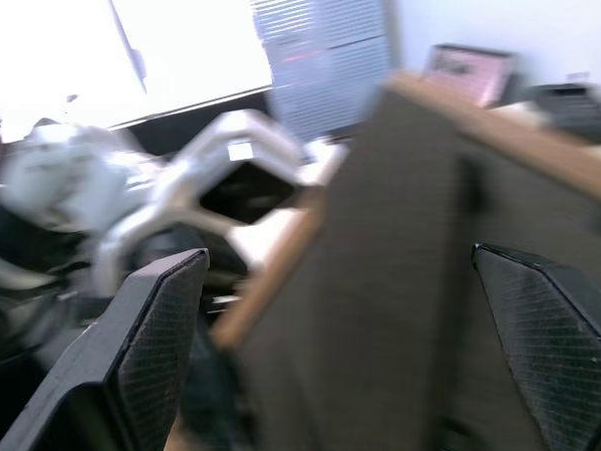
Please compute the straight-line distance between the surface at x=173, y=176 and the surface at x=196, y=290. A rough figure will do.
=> 4 inches
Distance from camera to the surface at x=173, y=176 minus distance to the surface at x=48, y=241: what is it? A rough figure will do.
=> -3 inches
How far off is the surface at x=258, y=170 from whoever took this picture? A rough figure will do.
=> 6 inches
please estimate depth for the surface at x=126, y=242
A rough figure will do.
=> 7 inches
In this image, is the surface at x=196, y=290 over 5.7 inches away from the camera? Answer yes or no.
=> no
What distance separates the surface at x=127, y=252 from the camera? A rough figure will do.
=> 7 inches
